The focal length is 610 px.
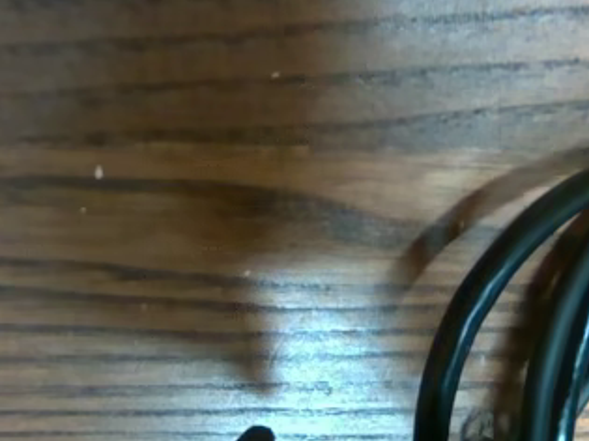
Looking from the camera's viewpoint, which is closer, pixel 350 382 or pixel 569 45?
pixel 569 45

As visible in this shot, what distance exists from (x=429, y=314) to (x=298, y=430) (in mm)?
32

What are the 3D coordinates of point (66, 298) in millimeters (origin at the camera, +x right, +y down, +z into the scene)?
(-35, 12, 99)

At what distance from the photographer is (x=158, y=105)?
0.291ft

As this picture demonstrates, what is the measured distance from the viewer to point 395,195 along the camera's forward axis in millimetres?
93

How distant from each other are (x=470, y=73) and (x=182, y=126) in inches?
1.65

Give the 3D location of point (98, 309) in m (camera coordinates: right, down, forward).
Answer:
(-0.030, 0.014, 0.100)

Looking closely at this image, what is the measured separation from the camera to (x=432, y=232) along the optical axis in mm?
95

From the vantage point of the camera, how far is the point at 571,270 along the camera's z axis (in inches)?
3.70

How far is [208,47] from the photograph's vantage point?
0.086 meters

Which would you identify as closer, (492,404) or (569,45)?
(569,45)

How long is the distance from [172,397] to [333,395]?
0.027m

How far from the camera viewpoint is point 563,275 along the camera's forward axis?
95 millimetres

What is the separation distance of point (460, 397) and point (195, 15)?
0.077 meters

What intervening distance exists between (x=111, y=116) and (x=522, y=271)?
0.068m

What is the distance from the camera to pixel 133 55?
8.6 centimetres

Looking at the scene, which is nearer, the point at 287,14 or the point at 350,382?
the point at 287,14

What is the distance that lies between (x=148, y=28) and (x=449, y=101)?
0.043 metres

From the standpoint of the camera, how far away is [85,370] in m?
0.104

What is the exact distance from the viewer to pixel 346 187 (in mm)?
93

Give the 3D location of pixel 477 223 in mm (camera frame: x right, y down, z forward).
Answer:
(30, 0, 95)
